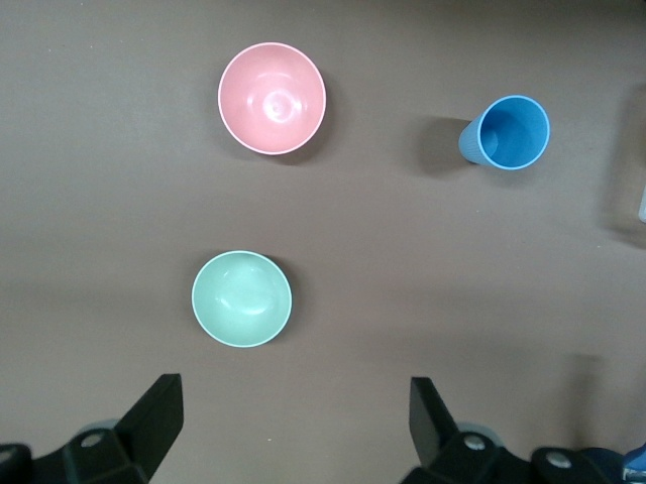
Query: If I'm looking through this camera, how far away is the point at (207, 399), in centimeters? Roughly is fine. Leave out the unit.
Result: 60
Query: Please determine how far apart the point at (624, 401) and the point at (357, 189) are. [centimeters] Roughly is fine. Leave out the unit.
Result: 53
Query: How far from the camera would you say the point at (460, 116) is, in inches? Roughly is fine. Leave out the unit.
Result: 21
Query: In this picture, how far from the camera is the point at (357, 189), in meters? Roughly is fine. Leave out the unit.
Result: 0.55
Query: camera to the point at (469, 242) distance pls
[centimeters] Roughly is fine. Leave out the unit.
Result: 57
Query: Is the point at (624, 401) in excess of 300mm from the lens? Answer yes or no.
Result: Yes
